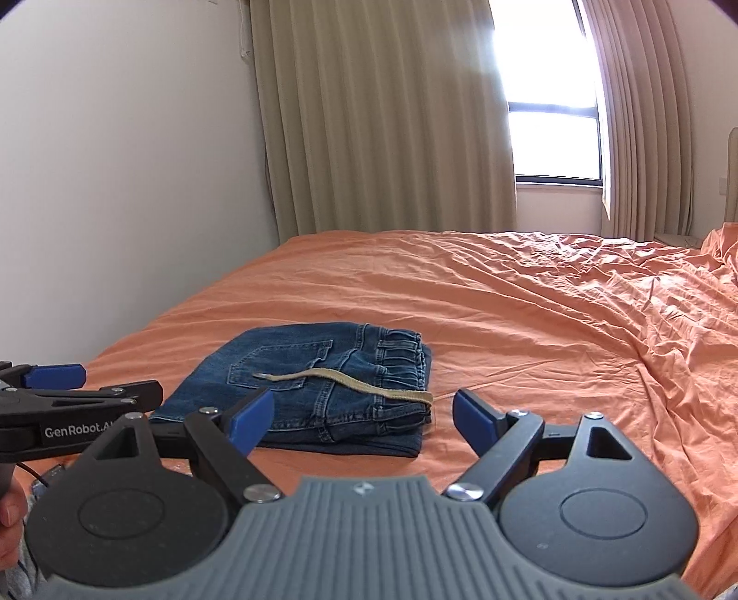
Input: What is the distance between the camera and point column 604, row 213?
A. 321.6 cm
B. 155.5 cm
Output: B
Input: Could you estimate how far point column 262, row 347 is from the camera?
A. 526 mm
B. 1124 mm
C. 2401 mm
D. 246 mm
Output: A
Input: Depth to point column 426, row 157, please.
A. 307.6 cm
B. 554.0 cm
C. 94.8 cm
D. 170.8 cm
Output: D
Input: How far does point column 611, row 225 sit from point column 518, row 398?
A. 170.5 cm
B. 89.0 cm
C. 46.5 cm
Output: A
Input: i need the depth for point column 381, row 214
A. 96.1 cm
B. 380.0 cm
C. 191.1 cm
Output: C
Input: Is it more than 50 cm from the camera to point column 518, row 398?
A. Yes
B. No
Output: B
